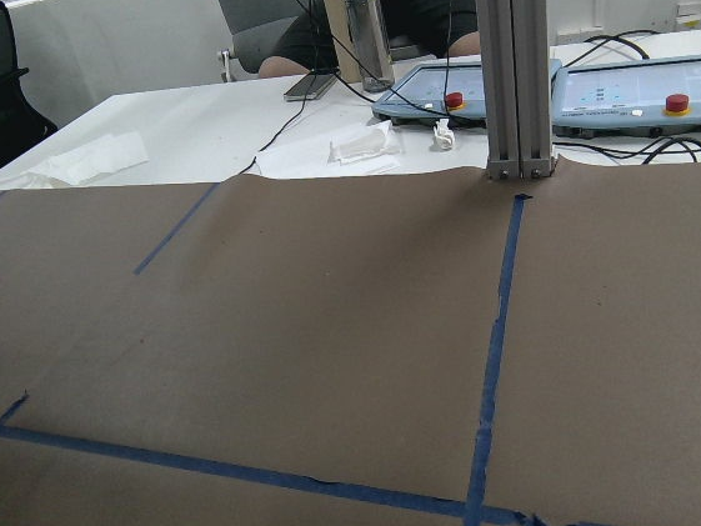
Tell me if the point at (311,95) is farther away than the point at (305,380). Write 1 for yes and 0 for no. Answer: 1
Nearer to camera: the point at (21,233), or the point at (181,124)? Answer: The point at (21,233)
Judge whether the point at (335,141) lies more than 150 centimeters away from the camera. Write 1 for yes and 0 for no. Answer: 0
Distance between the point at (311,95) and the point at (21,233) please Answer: ~67.1 centimeters
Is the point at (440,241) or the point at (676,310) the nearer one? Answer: The point at (676,310)
